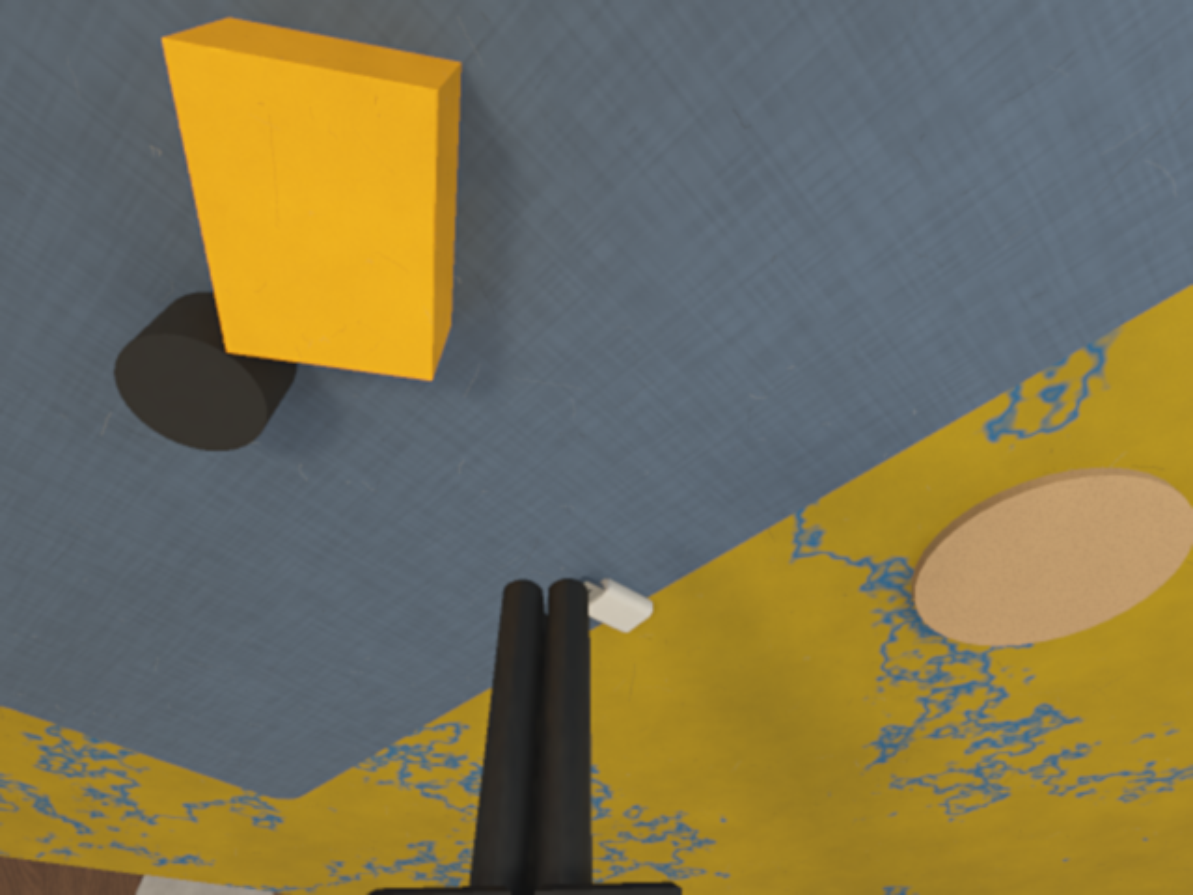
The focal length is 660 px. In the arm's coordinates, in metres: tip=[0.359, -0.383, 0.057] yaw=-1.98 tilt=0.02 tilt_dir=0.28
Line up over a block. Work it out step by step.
Block: pixel (321, 192)
Spot straight below the gripper: (564, 356)
Gap right in the picture ≈ -0.047 m
Gap up in the picture ≈ 0.059 m
Picture right, in the arm's axes = (cos(yaw), sin(yaw)) = (cos(-1.98), sin(-1.98)) = (-0.398, -0.917)
Picture up, in the arm's axes = (-sin(yaw), cos(yaw)) = (0.917, -0.398)
Move = gap right × picture right + gap up × picture up = -0.047 × (-0.398, -0.917) + 0.059 × (0.917, -0.398) = (0.073, 0.020) m
New position = tip + move = (0.359, -0.383) + (0.073, 0.020) = (0.432, -0.363) m
Distance to move = √(0.073² + 0.020²) = 0.076 m
Already lined up (within 0.02 m)? 0.076 ≥ 0.02, so no
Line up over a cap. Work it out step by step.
Cap: pixel (198, 379)
Spot straight below the gripper: (564, 356)
Gap right in the picture ≈ -0.097 m
Gap up in the picture ≈ 0.009 m, after correcting for the viewing angle (in raw pixels, the point is below the landing spot)
Picture right, in the arm's axes = (cos(yaw), sin(yaw)) = (cos(-1.98), sin(-1.98)) = (-0.398, -0.917)
Picture up, in the arm's axes = (-sin(yaw), cos(yaw)) = (0.917, -0.398)
Move = gap right × picture right + gap up × picture up = -0.097 × (-0.398, -0.917) + 0.009 × (0.917, -0.398) = (0.047, 0.085) m
New position = tip + move = (0.359, -0.383) + (0.047, 0.085) = (0.406, -0.298) m
Distance to move = √(0.047² + 0.085²) = 0.097 m
Already lined up (within 0.02 m)? 0.097 ≥ 0.02, so no
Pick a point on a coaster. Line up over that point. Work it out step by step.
Coaster: pixel (1052, 556)
Spot straight below the gripper: (564, 356)
Gap right in the picture ≈ 0.183 m
Gap up in the picture ≈ -0.092 m
Picture right, in the arm's axes = (cos(yaw), sin(yaw)) = (cos(-1.98), sin(-1.98)) = (-0.398, -0.917)
Picture up, in the arm's axes = (-sin(yaw), cos(yaw)) = (0.917, -0.398)
Move = gap right × picture right + gap up × picture up = 0.183 × (-0.398, -0.917) + (-0.092) × (0.917, -0.398) = (-0.157, -0.131) m
New position = tip + move = (0.359, -0.383) + (-0.157, -0.131) = (0.202, -0.514) m
Distance to move = √((-0.157)² + (-0.131)²) = 0.204 m
Already lined up (within 0.02 m)? 0.204 ≥ 0.02, so no
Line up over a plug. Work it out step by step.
Plug: pixel (616, 605)
Spot straight below the gripper: (564, 356)
Gap right in the picture ≈ 0.015 m
Gap up in the picture ≈ -0.110 m
Picture right, in the arm's axes = (cos(yaw), sin(yaw)) = (cos(-1.98), sin(-1.98)) = (-0.398, -0.917)
Picture up, in the arm's axes = (-sin(yaw), cos(yaw)) = (0.917, -0.398)
Move = gap right × picture right + gap up × picture up = 0.015 × (-0.398, -0.917) + (-0.110) × (0.917, -0.398) = (-0.107, 0.030) m
New position = tip + move = (0.359, -0.383) + (-0.107, 0.030) = (0.252, -0.353) m
Distance to move = √((-0.107)² + 0.030²) = 0.111 m
Already lined up (within 0.02 m)? 0.111 ≥ 0.02, so no
